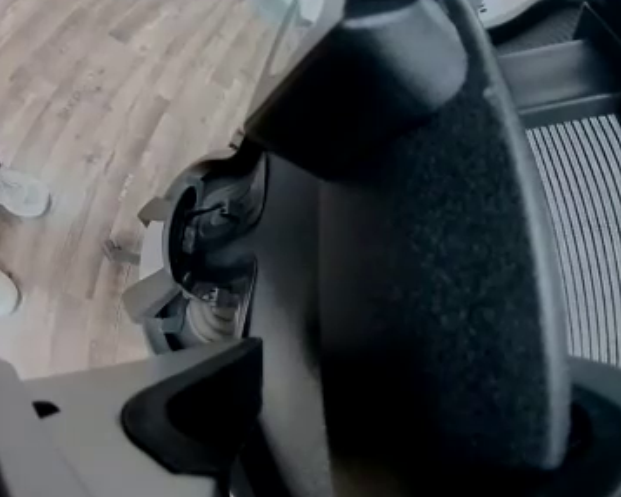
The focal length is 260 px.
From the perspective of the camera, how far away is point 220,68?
1081 millimetres

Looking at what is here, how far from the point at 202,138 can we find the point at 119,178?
0.366 m

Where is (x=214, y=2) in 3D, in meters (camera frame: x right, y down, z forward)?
(-0.584, -1.288, 1.062)

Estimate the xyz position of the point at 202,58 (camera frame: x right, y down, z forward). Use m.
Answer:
(-0.535, -0.855, 1.023)

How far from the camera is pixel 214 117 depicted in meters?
1.058

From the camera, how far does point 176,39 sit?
0.939m

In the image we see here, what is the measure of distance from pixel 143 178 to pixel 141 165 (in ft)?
0.148

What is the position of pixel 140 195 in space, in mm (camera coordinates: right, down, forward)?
(-595, -169, 848)

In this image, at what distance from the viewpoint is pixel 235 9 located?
3.777 ft

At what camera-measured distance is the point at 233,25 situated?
1141 millimetres

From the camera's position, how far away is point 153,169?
884 mm

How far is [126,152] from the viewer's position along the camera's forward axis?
82.1 cm

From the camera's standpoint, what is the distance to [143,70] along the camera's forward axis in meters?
0.854

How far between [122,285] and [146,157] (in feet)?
1.468

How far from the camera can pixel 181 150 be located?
37.61 inches
